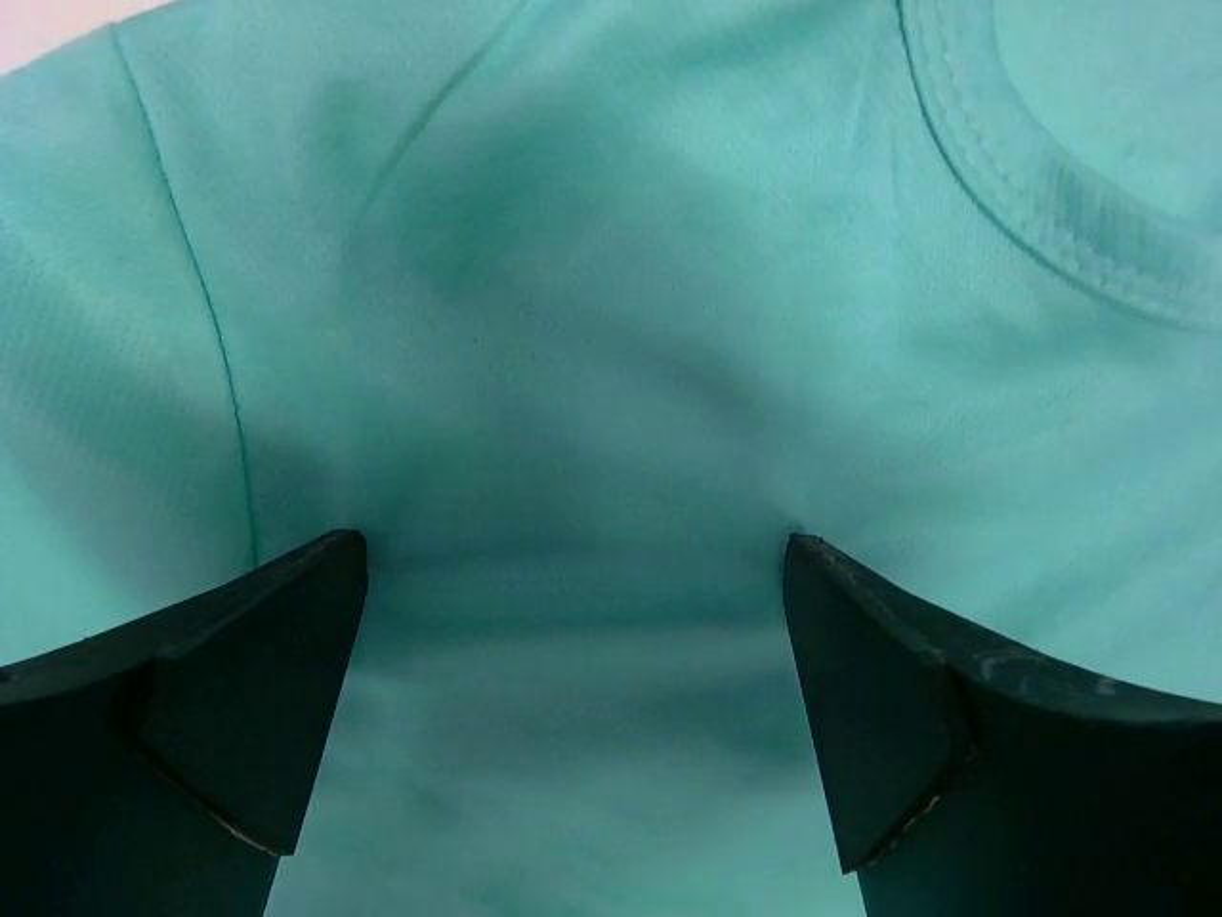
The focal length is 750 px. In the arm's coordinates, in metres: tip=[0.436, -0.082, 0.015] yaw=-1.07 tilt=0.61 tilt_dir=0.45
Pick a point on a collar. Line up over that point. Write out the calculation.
Collar: pixel (1032, 191)
Where the gripper would land: (569, 550)
Offset right in the image ≈ 0.080 m
Offset up in the image ≈ 0.068 m
Image right, in the arm's axes = (cos(yaw), sin(yaw)) = (cos(-1.07), sin(-1.07)) = (0.480, -0.877)
Image up, in the arm's axes = (-sin(yaw), cos(yaw)) = (0.877, 0.480)
Move = offset right * image right + offset up * image up = 0.080 * (0.480, -0.877) + 0.068 * (0.877, 0.480) = (0.098, -0.038) m
New position = tip + move = (0.436, -0.082) + (0.098, -0.038) = (0.534, -0.120) m
Length of the move = sqrt(0.098^2 + (-0.038)^2) = 0.105 m
Lined up before moving (within 0.02 m)? 0.105 >= 0.02, so no
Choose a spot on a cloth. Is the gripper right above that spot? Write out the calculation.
Cloth: pixel (575, 383)
Where the gripper would land: (569, 550)
Offset right in the image ≈ 0.001 m
Offset up in the image ≈ 0.034 m
Image right, in the arm's axes = (cos(yaw), sin(yaw)) = (cos(-1.07), sin(-1.07)) = (0.480, -0.877)
Image up, in the arm's axes = (-sin(yaw), cos(yaw)) = (0.877, 0.480)
Move = offset right * image right + offset up * image up = 0.001 * (0.480, -0.877) + 0.034 * (0.877, 0.480) = (0.030, 0.015) m
New position = tip + move = (0.436, -0.082) + (0.030, 0.015) = (0.466, -0.067) m
Length of the move = sqrt(0.030^2 + 0.015^2) = 0.034 m
Lined up (within 0.02 m)? 0.034 >= 0.02, so no
